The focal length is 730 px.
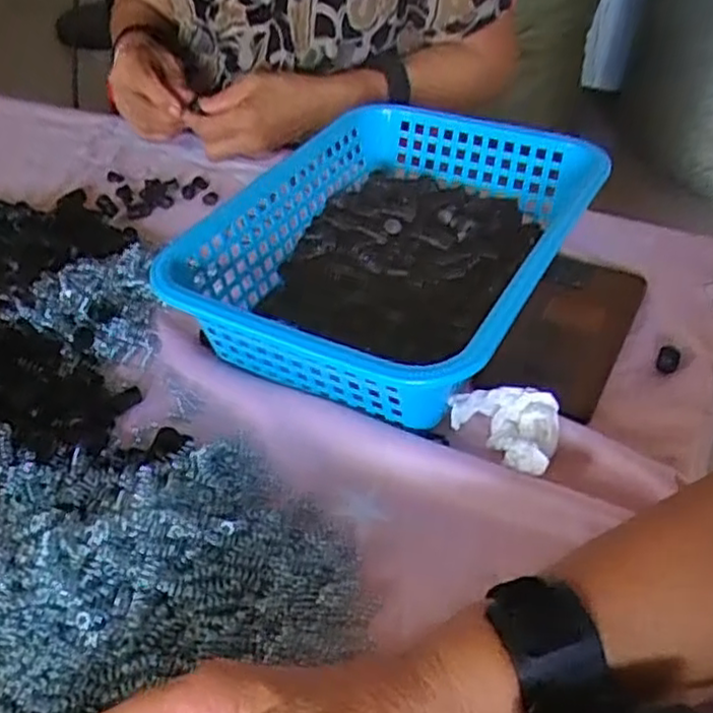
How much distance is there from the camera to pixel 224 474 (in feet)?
1.359

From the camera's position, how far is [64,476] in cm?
40.9

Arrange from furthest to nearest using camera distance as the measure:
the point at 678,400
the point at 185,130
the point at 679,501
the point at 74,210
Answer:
the point at 185,130 → the point at 74,210 → the point at 678,400 → the point at 679,501

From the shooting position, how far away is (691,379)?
18.68 inches

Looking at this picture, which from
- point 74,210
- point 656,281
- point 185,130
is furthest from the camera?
point 185,130

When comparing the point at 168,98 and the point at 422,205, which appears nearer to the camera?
the point at 422,205

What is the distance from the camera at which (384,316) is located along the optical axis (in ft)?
1.660

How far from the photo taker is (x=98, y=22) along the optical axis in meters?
1.329

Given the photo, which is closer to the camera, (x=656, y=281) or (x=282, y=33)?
(x=656, y=281)

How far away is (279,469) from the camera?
42.9cm

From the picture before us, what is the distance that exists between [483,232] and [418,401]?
183 mm

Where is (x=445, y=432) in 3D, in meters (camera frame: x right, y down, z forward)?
(0.054, 0.046, 0.438)

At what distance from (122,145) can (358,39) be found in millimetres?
271

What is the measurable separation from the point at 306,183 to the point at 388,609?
32.8 cm

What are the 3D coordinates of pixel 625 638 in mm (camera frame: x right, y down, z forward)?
(108, 114, 293)

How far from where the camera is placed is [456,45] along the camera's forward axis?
0.775m

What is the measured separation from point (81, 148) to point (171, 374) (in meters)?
0.394

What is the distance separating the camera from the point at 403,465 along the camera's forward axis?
0.417 metres

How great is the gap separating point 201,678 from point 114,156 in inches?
23.74

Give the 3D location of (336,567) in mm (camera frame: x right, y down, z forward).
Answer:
(-10, 108, 371)

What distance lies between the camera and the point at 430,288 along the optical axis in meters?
0.507

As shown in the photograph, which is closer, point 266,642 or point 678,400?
point 266,642

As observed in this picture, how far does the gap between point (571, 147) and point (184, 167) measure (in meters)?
0.368
